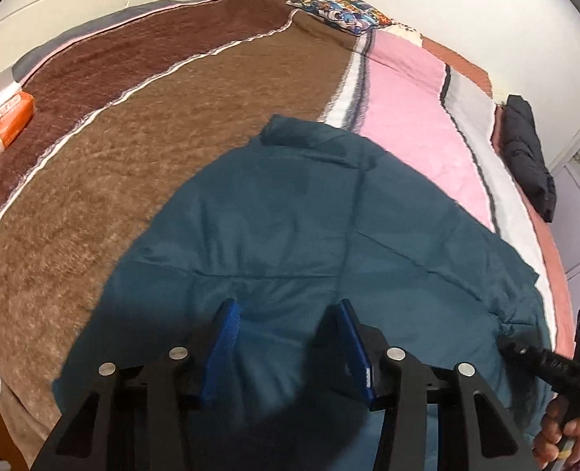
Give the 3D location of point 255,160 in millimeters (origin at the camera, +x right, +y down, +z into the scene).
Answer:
(-27, -59, 186)

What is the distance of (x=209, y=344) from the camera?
0.077m

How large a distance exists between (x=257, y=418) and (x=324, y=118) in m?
0.382

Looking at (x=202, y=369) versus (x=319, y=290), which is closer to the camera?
(x=202, y=369)

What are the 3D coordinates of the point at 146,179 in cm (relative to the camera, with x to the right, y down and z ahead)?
(-13.5, -5.4, 20.2)

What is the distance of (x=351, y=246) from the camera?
0.159m

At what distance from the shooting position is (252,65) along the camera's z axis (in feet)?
1.330

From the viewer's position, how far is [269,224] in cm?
15.5

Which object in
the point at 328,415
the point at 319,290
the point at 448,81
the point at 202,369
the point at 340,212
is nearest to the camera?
the point at 202,369

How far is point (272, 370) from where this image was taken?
4.36 inches

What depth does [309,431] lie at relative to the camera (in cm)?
9.3

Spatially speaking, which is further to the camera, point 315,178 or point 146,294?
point 315,178

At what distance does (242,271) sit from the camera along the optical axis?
0.445ft

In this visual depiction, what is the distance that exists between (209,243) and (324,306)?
0.074 m

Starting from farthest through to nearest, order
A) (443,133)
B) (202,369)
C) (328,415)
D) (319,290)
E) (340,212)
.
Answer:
1. (443,133)
2. (340,212)
3. (319,290)
4. (328,415)
5. (202,369)

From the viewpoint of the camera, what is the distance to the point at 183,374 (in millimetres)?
62

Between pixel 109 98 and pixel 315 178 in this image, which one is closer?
pixel 315 178

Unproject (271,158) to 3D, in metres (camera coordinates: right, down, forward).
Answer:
(-0.015, -0.061, 0.189)

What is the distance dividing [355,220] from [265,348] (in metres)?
0.104

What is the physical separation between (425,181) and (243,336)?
216 millimetres

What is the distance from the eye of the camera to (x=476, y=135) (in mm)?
725

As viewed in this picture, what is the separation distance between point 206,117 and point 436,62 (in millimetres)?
1107
